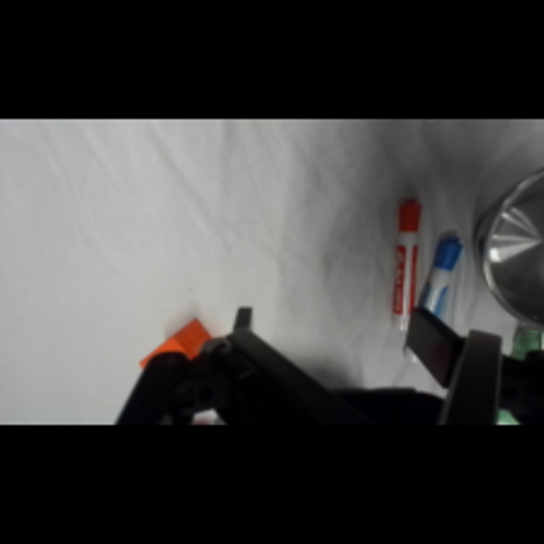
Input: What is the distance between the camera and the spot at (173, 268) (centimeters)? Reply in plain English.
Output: The spot at (173, 268) has a depth from the camera of 33.7cm.
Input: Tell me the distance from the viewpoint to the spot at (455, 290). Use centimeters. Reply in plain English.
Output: The spot at (455, 290) appears at a camera distance of 28.0cm.
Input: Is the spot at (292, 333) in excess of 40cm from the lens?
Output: nope
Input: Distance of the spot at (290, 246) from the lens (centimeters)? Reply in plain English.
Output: Seen from the camera, the spot at (290, 246) lies at a depth of 30.3cm.
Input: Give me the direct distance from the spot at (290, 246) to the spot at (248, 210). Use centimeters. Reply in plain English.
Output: Going straight from the spot at (290, 246) to the spot at (248, 210) covers 5.7cm.
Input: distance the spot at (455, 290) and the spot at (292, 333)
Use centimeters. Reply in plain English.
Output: The estimated distance from the spot at (292, 333) to the spot at (455, 290) is 16.6cm.
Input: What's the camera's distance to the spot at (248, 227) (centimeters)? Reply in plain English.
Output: Seen from the camera, the spot at (248, 227) lies at a depth of 30.8cm.
